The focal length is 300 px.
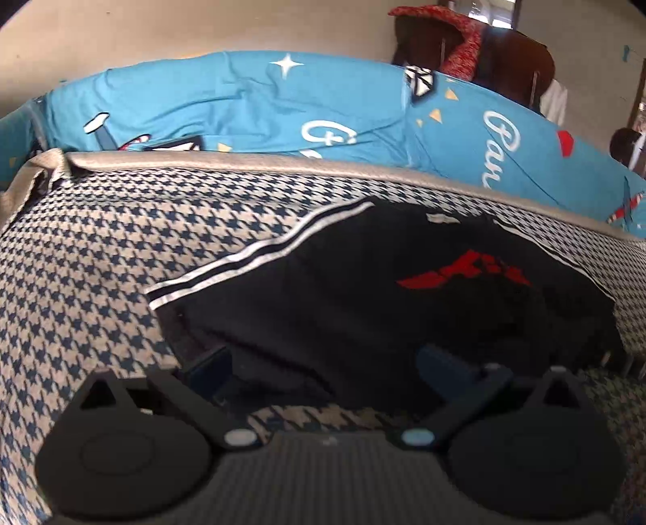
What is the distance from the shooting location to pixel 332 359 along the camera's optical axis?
21.7 centimetres

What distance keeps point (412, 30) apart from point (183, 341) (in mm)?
1556

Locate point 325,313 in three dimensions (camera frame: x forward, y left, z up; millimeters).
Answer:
(242, 3, -29)

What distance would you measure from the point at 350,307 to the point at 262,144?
0.297 metres

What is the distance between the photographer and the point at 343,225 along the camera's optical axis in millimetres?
310

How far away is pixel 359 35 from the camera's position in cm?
105.9

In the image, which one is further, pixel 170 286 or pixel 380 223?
pixel 380 223

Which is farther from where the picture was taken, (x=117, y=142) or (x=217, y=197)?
(x=117, y=142)

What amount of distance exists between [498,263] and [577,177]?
40.3 cm

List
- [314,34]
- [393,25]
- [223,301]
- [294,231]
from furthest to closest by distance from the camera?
[393,25]
[314,34]
[294,231]
[223,301]

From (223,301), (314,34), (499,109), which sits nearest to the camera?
(223,301)

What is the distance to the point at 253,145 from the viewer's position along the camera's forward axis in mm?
405

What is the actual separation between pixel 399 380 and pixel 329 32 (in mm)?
1338

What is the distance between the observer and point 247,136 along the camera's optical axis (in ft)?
1.308

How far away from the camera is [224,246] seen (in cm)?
29.3

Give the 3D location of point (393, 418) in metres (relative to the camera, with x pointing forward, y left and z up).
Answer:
(0.191, -0.045, -0.098)

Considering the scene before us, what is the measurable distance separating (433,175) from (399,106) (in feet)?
0.398

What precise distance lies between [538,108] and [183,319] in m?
1.423

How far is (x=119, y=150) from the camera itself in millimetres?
389

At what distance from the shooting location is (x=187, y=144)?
1.281 feet

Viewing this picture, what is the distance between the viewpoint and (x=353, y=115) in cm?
39.5

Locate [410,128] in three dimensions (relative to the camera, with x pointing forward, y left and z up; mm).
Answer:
(407, -124, 227)

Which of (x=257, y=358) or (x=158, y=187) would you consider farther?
(x=158, y=187)
